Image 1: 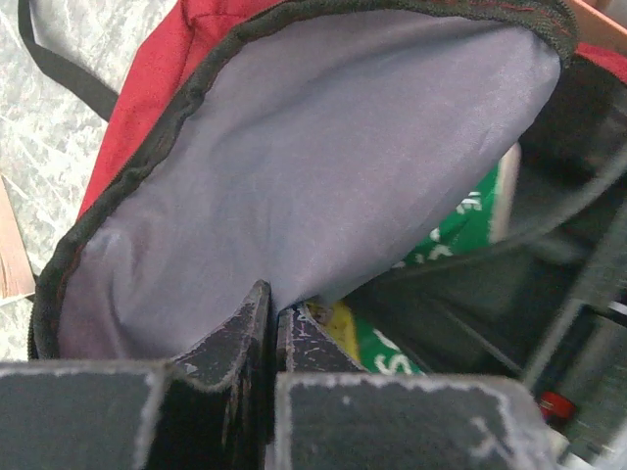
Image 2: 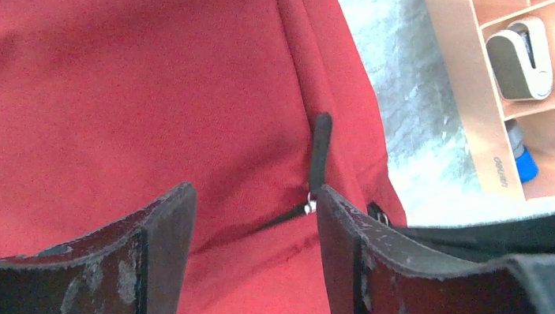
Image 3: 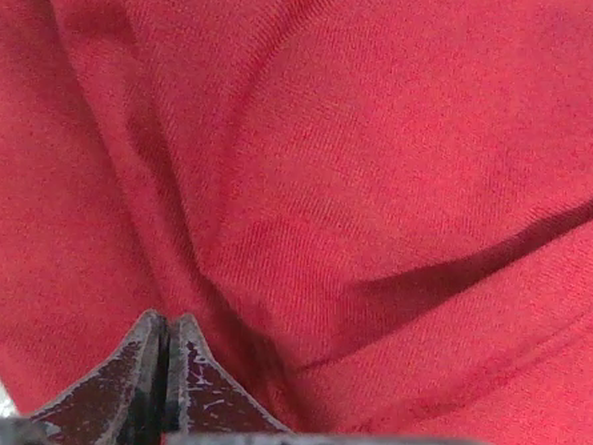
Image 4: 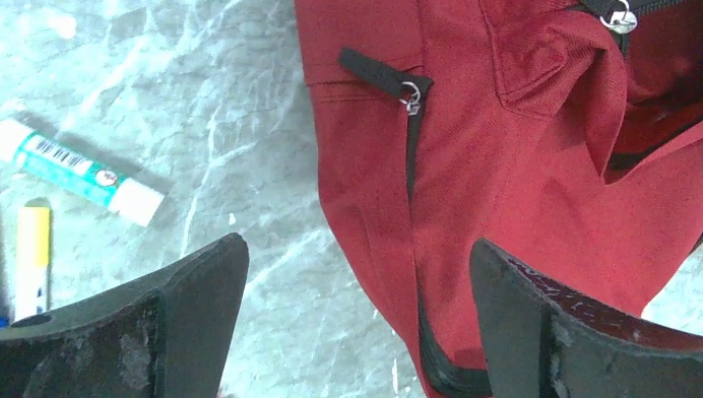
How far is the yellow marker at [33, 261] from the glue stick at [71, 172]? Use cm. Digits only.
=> 5.1
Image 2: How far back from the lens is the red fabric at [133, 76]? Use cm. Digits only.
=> 16.0
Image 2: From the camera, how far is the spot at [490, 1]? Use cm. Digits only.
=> 26.6
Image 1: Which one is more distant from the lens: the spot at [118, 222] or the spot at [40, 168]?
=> spot at [40, 168]
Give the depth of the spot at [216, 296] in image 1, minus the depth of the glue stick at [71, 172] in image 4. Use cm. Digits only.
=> -5.8
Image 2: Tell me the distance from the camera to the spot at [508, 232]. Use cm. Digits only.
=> 16.2
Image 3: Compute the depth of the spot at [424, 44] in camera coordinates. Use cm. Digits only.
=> 18.3
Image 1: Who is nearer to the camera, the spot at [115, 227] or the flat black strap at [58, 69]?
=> spot at [115, 227]
